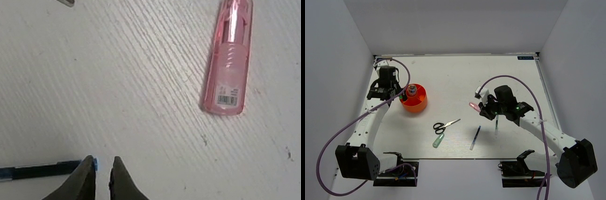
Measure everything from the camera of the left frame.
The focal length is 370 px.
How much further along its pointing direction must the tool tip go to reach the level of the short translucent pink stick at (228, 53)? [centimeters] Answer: 11.3
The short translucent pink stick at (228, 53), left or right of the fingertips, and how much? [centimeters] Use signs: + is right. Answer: +8.0
